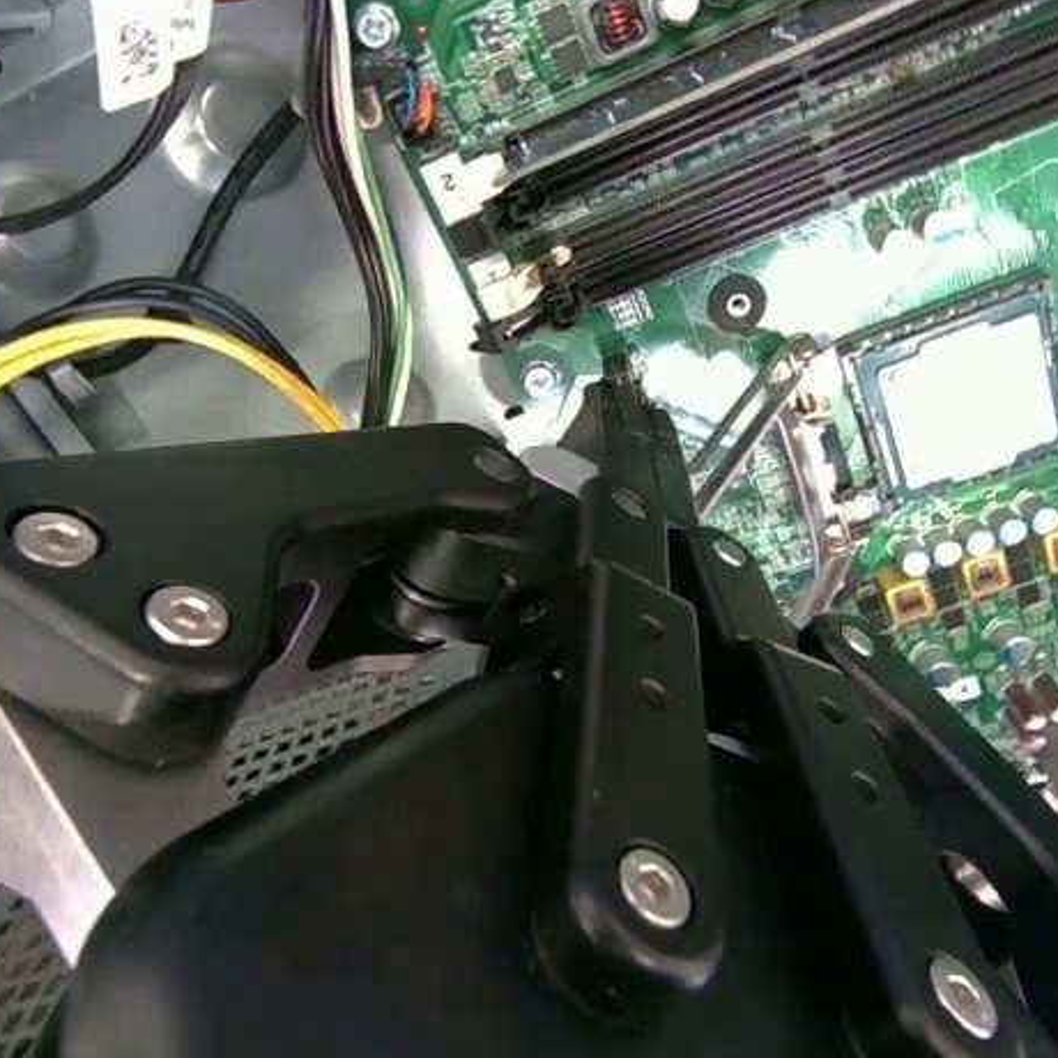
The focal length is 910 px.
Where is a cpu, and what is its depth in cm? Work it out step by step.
Position in the image: (964, 394)
Endpoints: (873, 429), (1055, 365)
Size in the image = √((1055 − 873)² + (429 − 365)²) = 193 px
Real size ≈ 3.9 cm
Depth = focal length × real size / size in the image = 910 × 3.9 / 193 = 18.4 cm
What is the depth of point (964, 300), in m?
0.183
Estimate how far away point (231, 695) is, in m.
0.072
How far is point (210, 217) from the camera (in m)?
0.185
